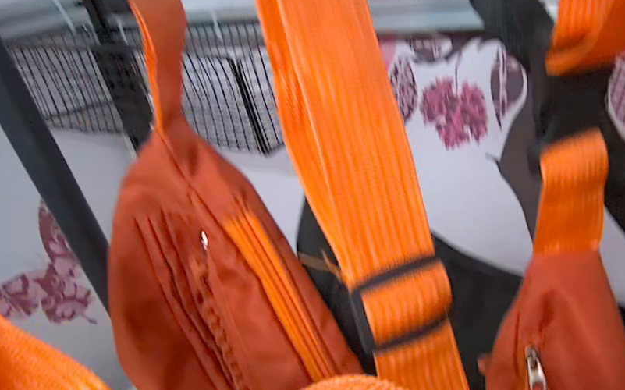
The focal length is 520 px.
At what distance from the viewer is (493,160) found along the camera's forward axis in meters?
0.587

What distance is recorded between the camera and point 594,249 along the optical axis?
9.91 inches

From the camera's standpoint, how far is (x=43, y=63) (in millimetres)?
768

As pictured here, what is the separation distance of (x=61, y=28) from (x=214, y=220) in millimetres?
585

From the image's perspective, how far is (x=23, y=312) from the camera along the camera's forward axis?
779 millimetres

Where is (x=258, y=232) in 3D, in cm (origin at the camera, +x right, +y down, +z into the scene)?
(-2.4, 1.9, 27.9)

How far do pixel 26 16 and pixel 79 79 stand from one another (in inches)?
2.99

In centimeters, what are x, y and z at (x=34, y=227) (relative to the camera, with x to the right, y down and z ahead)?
(-32.9, 4.7, 78.6)

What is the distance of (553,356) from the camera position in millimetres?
260

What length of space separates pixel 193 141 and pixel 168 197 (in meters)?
0.029

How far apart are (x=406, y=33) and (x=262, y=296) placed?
39.4 cm

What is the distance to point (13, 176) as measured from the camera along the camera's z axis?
2.525 feet

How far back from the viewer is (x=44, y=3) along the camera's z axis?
783 mm

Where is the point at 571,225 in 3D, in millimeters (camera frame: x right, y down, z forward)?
(129, 13, 242)

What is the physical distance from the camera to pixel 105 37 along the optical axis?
80.6 centimetres

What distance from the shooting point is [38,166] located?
410 millimetres
